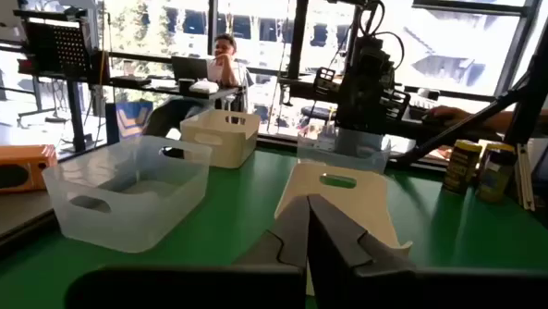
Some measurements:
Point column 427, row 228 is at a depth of 48.3 cm.
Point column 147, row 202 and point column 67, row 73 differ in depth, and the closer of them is point column 147, row 202.
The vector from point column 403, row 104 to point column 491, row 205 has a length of 28.0 cm.
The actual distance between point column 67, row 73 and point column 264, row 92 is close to 172.9 cm.
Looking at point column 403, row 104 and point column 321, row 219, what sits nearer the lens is point column 321, row 219.
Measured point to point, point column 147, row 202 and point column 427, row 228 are 42.5 cm apart.
